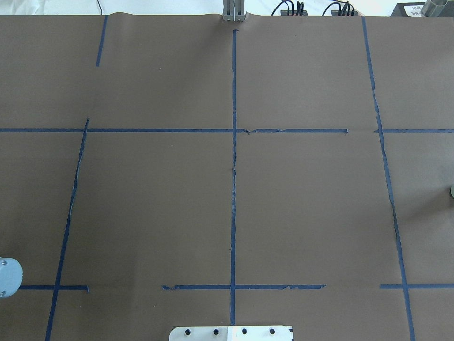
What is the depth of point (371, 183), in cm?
85.0
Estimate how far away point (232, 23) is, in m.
1.018
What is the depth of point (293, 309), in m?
0.738
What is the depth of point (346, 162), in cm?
86.5
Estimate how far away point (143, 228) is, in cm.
80.1
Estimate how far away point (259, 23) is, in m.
1.028
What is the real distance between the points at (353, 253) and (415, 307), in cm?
17.1
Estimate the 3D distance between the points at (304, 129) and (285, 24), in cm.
36.3
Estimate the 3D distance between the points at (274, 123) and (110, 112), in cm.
45.3
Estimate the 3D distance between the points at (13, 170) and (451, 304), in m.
1.111
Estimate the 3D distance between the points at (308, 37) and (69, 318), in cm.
98.1
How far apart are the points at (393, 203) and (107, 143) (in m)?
0.756
